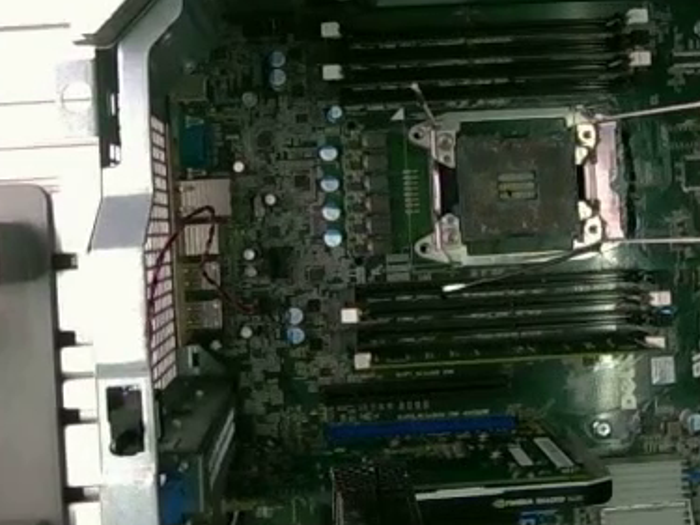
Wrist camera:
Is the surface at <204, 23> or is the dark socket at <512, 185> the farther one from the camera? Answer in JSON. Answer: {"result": "dark socket at <512, 185>"}
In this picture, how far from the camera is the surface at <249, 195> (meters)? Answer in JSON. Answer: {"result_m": 0.359}
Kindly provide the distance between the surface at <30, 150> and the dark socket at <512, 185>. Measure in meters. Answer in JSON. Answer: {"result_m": 0.245}
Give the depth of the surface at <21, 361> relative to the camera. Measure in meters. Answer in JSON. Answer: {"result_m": 0.373}
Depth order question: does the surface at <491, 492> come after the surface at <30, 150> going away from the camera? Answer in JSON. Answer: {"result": false}
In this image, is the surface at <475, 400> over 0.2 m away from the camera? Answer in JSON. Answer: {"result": true}
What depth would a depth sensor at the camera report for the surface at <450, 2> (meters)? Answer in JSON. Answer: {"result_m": 0.356}
